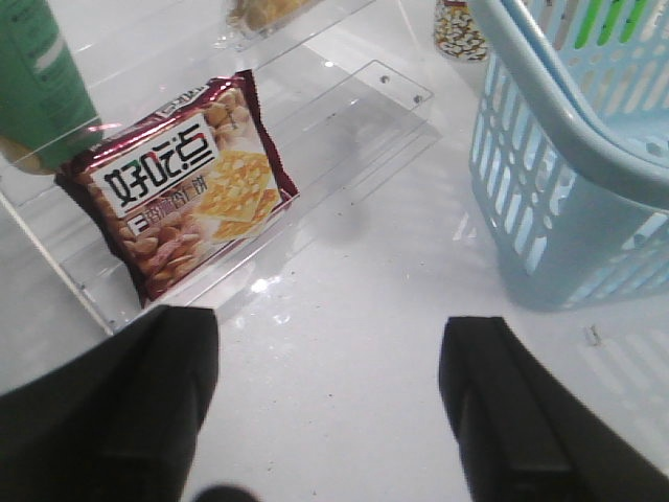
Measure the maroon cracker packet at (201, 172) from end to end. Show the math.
Physical span ≈ 13.7 cm
Edges: (104, 236), (266, 131)
Span in pixels = √((266 - 104)² + (236 - 131)²) = 193 px
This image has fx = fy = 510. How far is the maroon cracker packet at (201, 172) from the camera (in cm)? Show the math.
Depth = focal length × physical span / span in pixels = 510 × 13.7 / 193 = 36.2 cm
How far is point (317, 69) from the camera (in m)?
0.566
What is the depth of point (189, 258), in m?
0.377
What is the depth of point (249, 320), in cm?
38.5
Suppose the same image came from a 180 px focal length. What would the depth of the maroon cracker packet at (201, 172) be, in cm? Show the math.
Depth = focal length × physical span / span in pixels = 180 × 13.7 / 193 = 12.8 cm
